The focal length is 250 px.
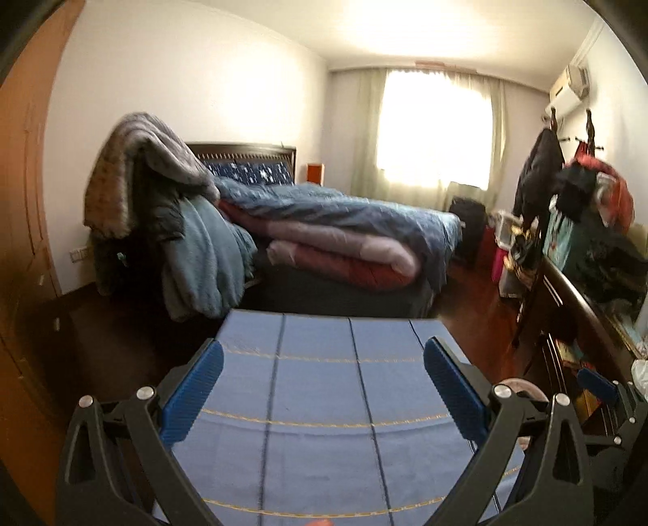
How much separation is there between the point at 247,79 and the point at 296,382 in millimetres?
2843

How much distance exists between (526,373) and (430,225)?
3.250 ft

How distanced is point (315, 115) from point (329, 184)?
3.540 ft

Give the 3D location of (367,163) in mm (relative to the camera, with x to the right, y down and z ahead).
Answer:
(577, -1475, 3222)

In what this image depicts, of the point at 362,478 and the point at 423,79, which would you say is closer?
the point at 362,478

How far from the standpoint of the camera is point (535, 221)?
1443mm

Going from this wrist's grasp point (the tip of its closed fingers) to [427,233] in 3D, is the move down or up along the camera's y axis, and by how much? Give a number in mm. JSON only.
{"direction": "up", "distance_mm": 141}

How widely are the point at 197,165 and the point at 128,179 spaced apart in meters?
0.246

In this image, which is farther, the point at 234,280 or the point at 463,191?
the point at 463,191

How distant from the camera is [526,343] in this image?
1.043 meters

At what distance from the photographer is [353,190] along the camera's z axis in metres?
3.432

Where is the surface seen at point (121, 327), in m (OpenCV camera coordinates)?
(-1.299, 0.375, 1.148)

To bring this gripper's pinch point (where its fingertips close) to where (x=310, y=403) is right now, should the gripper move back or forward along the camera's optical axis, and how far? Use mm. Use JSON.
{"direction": "forward", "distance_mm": 250}

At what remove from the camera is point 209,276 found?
665mm

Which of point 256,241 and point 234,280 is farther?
point 256,241

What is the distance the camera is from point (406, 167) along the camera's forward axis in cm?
298.2

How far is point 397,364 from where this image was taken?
1.584ft

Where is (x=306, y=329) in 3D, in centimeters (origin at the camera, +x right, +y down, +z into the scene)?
(-4.6, 14.3, 57.7)

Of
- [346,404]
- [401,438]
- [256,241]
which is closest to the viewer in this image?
[401,438]

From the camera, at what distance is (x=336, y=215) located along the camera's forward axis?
32.34 inches

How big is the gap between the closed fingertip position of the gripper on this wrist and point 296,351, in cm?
40.2

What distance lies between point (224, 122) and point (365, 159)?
197.6 centimetres

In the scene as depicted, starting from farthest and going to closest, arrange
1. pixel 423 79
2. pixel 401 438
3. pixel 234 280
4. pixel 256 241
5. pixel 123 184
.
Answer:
1. pixel 423 79
2. pixel 256 241
3. pixel 234 280
4. pixel 123 184
5. pixel 401 438

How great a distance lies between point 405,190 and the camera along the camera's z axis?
3.089m

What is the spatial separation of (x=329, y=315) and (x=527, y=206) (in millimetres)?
1545

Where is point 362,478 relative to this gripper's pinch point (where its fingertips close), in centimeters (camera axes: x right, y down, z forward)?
(5.2, 25.8, 12.0)

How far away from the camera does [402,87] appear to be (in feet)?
8.488
